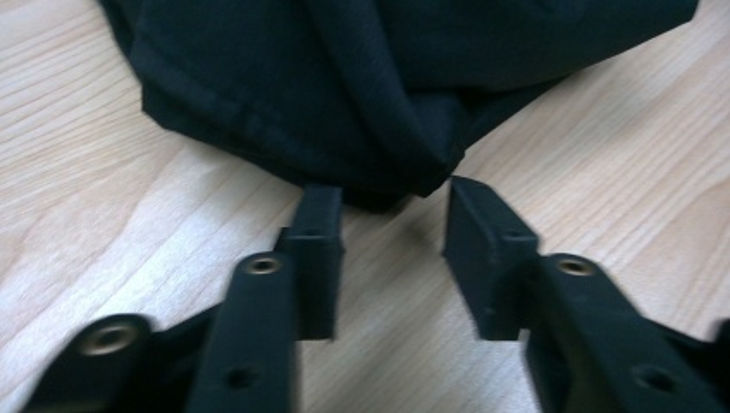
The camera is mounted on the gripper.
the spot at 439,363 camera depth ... 10 centimetres.
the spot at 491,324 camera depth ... 8 centimetres.
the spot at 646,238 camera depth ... 12 centimetres.
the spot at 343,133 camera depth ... 9 centimetres.
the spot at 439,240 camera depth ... 11 centimetres.
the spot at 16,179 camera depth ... 12 centimetres.
